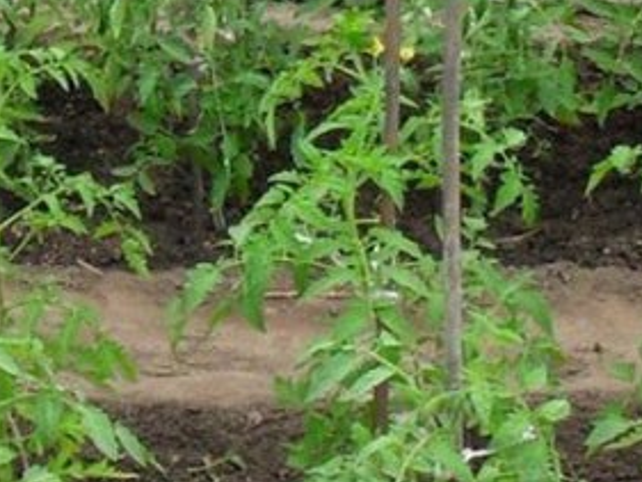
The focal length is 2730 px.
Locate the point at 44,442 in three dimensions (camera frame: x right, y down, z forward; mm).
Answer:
(-373, 272, 3695)

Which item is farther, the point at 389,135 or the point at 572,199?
the point at 572,199

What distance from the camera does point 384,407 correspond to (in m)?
3.74

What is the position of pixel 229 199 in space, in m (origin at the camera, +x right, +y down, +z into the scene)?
(-0.19, -0.08, 5.66)

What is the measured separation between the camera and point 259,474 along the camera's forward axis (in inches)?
176

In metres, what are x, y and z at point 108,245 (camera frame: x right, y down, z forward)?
(-0.43, 0.01, 5.60)

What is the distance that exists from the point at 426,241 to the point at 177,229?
0.53 metres

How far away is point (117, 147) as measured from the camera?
5838mm

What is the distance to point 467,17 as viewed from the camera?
17.8 ft

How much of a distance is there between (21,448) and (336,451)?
0.45m

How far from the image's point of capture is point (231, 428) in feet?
15.2

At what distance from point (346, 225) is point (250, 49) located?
1.92 m

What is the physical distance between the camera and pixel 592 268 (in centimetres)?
540

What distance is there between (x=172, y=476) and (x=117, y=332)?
2.51ft

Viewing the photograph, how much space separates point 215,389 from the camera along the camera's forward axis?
192 inches

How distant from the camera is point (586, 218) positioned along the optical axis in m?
5.59

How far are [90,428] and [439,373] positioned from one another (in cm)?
45

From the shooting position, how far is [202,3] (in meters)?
5.52

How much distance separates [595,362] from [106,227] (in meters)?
1.11
